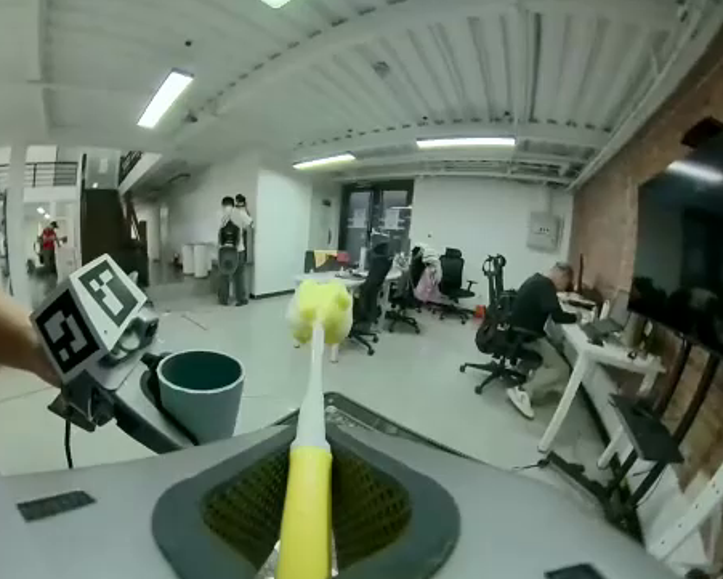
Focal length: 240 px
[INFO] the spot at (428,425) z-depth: 1.49 meters
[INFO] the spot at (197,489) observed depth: 0.05 meters
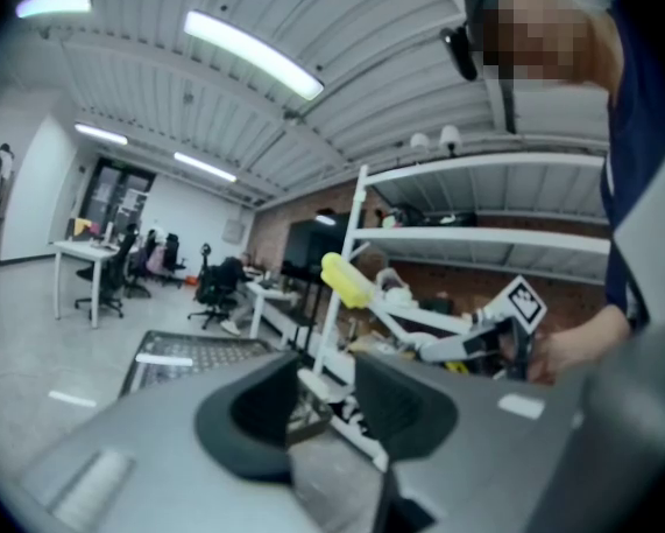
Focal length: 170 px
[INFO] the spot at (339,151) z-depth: 2.21 meters
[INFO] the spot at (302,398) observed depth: 0.53 meters
